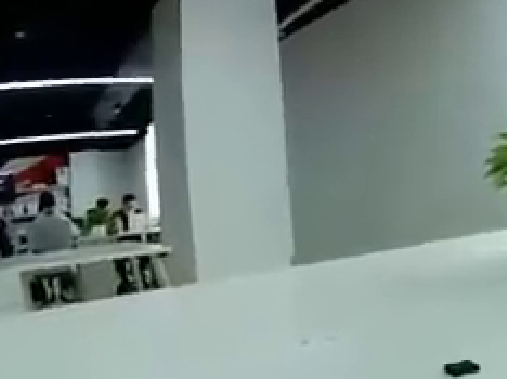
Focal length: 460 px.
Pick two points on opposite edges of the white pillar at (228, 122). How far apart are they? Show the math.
Physical span ≈ 86.8 cm
Opposite edges: (157, 128), (282, 119)
Apparent span = √((282 - 157)² + (128 - 119)²) = 125 px
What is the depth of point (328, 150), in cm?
365.9
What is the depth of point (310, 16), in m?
3.61
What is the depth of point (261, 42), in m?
2.99
